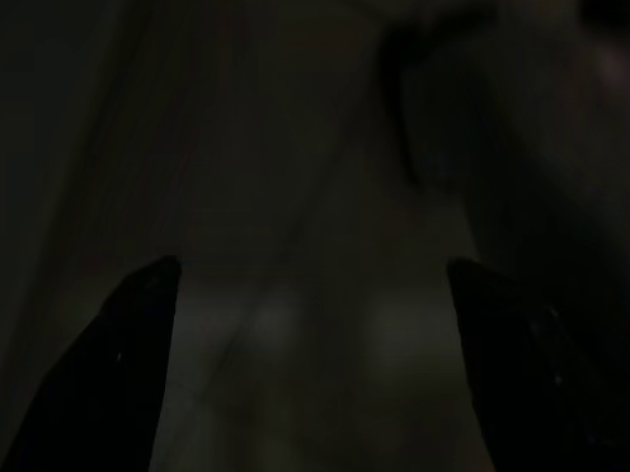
Determine the distance from the spot at column 550, row 340 to the spot at column 202, row 366. In cm, please.
Answer:
64.3
Identify the one closer to the camera: the spot at column 309, row 230 or the spot at column 358, row 453.
Answer:
spot at column 309, row 230
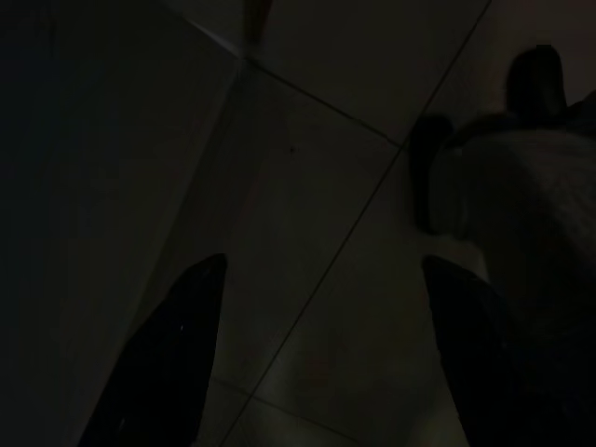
Determine the distance from the spot at column 288, row 160 to the spot at column 399, row 197. In cm, please.
Answer:
19.1
Identify the one closer to the camera: the spot at column 271, row 413 or the spot at column 356, row 68.
Answer:
spot at column 356, row 68
